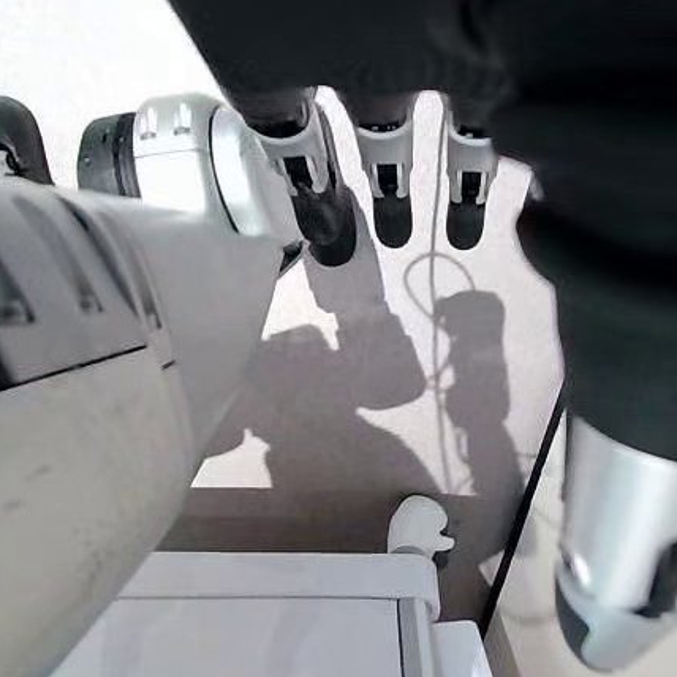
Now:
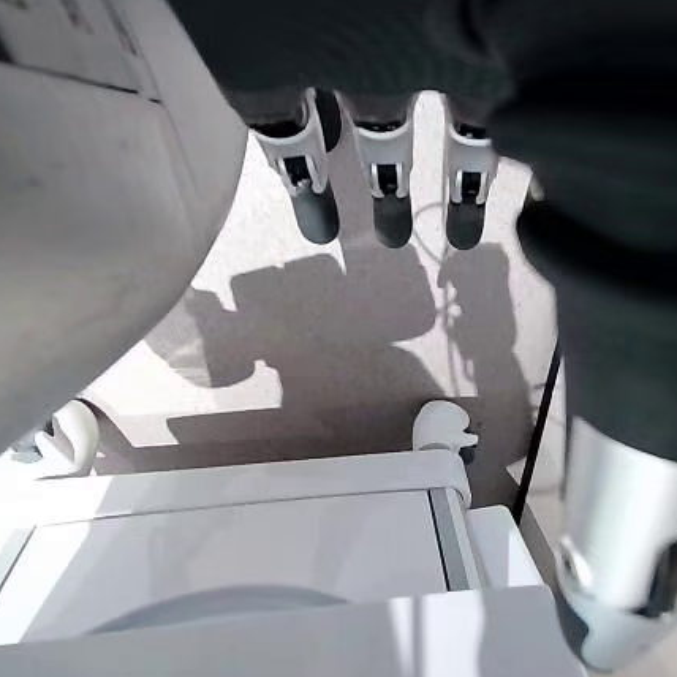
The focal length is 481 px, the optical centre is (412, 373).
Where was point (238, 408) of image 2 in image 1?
[218, 485]
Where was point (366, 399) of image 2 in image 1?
[346, 489]
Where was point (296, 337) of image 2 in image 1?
[286, 423]
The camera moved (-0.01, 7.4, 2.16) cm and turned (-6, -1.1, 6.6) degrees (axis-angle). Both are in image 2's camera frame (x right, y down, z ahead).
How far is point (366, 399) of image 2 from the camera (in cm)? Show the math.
Match in image 1: (346, 489)
Lens distortion: small
With the camera's turn undone = (346, 489) rotated by (6, 1.1, -6.6) degrees = (367, 443)
Disparity in y = 443 − 399 = 44 px
Pixels from centre = 443 − 373 = 70 px
Depth = (focal length × move down − pixels from centre × move ahead) / disparity = (481 × 7.4 − 70 × 2.16) / 44 = (3559.4 − 151.2) / 44 = 3408.2 / 44 = 77.5 cm
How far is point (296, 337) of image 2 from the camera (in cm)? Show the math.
Match in image 1: (286, 423)
Lens distortion: small
With the camera's turn undone = (286, 423) rotated by (6, 1.1, -6.6) degrees = (300, 386)
Disparity in y = 386 − 337 = 49 px
Pixels from centre = 386 − 373 = 13 px
Depth = (focal length × move down − pixels from centre × move ahead) / disparity = (481 × 7.4 − 13 × 2.16) / 49 = (3559.4 − 28.08) / 49 = 3531.32 / 49 = 72.1 cm
